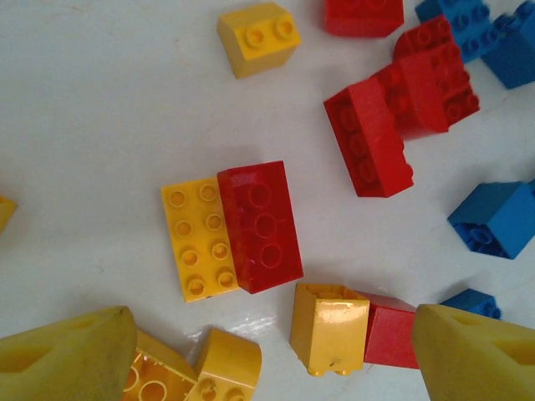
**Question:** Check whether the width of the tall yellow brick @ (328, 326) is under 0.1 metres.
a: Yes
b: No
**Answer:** a

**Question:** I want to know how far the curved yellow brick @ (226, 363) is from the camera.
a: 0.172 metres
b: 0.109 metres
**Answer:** a

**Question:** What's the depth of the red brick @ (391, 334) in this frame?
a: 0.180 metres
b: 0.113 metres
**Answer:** a

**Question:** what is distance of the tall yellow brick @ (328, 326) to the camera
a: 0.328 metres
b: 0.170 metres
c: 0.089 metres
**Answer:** b

